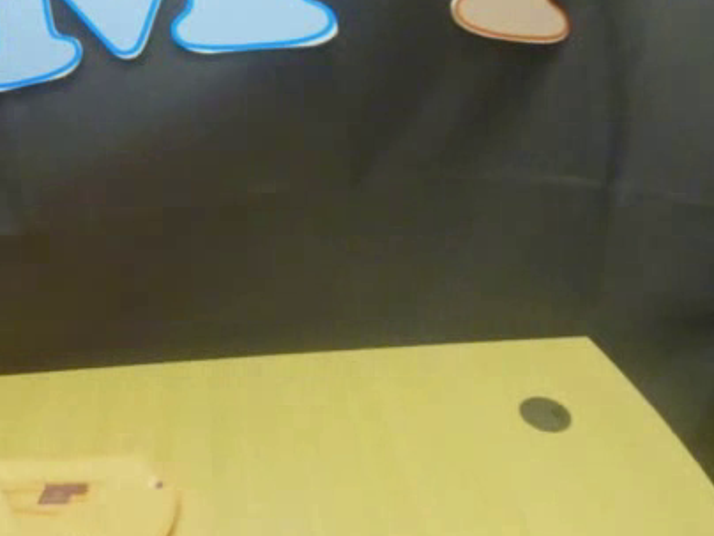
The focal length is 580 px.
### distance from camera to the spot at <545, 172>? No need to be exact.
61 centimetres.

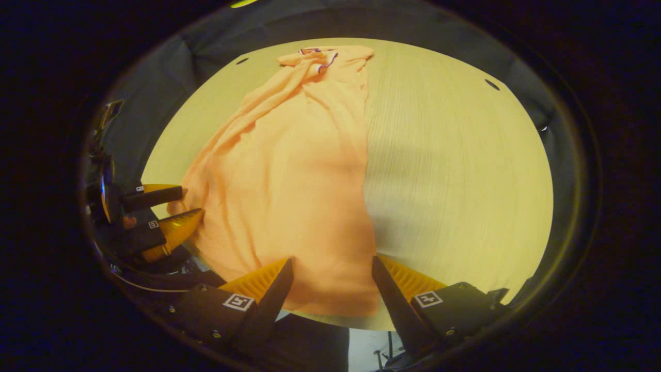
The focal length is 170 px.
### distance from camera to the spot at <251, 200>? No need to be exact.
17 centimetres.

